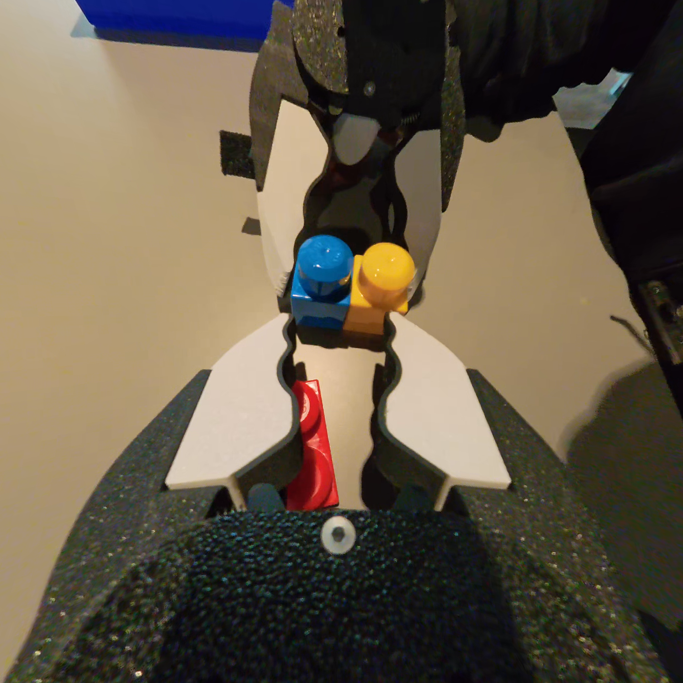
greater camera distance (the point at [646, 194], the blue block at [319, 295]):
point at [646, 194]
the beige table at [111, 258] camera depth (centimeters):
20
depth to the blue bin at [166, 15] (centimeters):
28
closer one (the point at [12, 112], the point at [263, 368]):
point at [263, 368]
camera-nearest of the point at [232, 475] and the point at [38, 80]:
point at [232, 475]
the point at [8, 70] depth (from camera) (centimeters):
26
